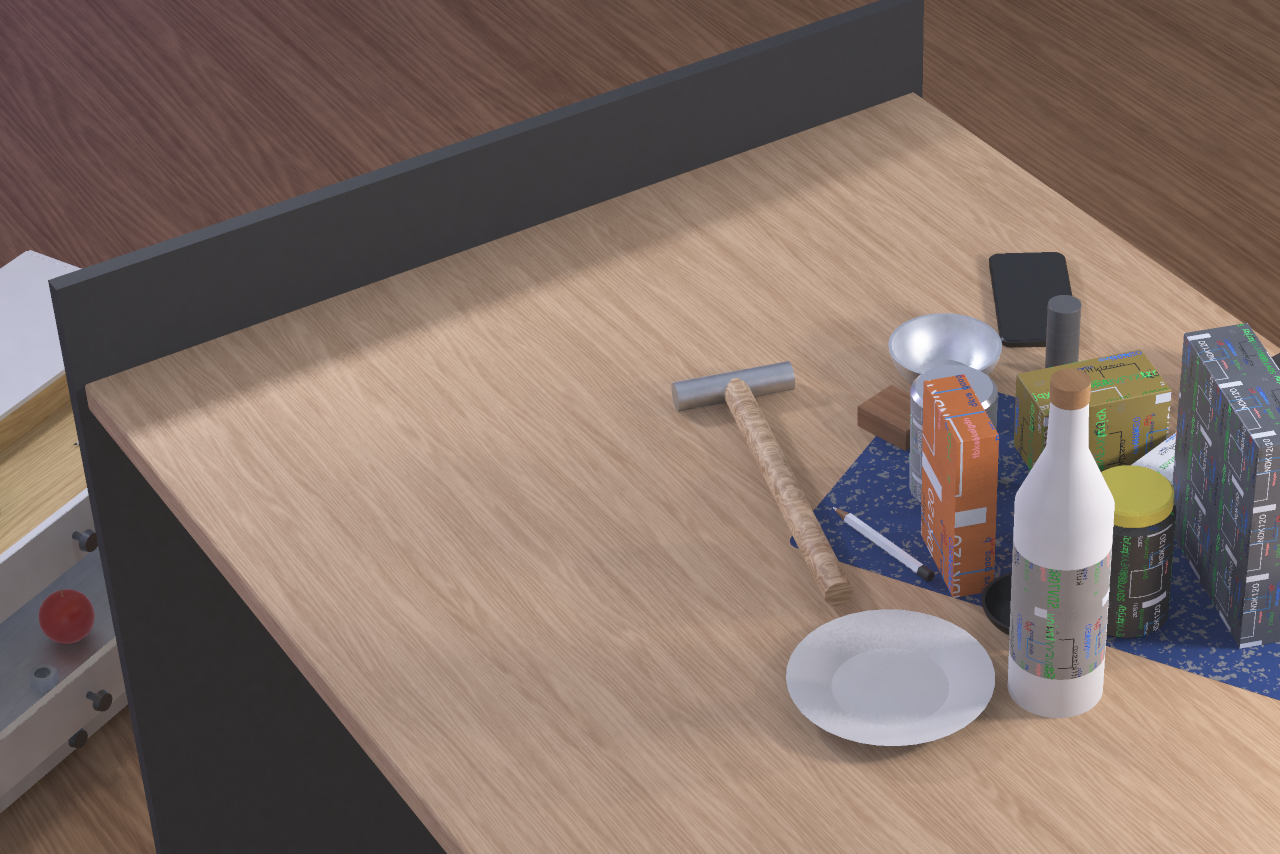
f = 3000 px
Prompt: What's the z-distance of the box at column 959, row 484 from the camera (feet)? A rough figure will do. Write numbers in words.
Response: Eight feet.

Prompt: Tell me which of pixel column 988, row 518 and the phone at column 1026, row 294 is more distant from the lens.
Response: The phone at column 1026, row 294.

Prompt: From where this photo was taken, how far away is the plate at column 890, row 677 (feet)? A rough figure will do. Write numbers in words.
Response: Eight feet.

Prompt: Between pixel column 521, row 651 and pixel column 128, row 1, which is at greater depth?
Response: Pixel column 128, row 1.

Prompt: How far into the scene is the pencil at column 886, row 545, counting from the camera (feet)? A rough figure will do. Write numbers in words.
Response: Eight feet.

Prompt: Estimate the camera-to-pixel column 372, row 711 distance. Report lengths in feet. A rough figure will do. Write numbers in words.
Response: Eight feet.

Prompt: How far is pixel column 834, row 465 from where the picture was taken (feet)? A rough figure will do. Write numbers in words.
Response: Nine feet.

